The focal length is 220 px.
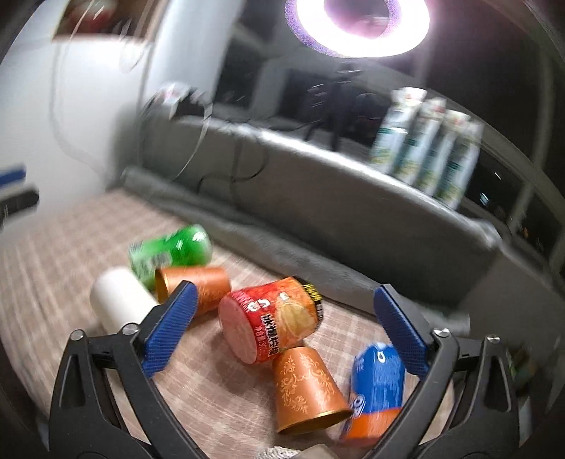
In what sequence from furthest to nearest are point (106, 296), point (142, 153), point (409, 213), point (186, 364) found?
point (142, 153) → point (409, 213) → point (186, 364) → point (106, 296)

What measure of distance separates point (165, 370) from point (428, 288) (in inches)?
16.47

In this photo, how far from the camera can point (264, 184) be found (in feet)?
1.217

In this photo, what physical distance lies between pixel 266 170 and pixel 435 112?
1.311ft

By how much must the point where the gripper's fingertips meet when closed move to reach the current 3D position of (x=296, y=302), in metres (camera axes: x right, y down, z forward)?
(0.012, 0.045, 0.087)

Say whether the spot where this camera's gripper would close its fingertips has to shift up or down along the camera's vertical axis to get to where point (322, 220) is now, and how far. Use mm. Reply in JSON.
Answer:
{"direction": "up", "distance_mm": 41}

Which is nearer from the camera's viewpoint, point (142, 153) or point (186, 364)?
point (186, 364)

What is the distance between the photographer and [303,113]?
104.5 centimetres

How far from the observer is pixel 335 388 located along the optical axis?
0.483 ft

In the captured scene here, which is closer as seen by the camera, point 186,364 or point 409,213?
point 186,364

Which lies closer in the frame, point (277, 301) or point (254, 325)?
point (254, 325)

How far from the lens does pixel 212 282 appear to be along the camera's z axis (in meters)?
0.240

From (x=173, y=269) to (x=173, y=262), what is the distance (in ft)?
0.157

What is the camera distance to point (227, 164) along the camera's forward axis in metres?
0.384

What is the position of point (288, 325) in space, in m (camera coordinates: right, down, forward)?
(0.005, 0.099, 0.196)

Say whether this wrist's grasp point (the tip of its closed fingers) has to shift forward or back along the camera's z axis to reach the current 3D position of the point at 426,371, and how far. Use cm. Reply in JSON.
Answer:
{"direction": "back", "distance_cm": 8.0}

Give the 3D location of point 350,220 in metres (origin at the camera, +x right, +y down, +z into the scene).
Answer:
(0.106, -0.005, 0.337)

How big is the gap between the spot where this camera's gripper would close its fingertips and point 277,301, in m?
0.087

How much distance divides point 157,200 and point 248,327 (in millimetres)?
373

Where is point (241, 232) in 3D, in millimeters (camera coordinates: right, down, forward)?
(-72, 15, 368)

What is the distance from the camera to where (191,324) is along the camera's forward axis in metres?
0.231

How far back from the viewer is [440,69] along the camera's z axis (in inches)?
26.03

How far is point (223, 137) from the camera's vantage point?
0.369 metres

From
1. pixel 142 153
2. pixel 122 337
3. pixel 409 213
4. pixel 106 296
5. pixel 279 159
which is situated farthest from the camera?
pixel 142 153

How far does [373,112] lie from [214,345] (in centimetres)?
108.4

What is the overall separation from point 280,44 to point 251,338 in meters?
1.254

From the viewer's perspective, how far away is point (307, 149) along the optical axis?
1.130 feet
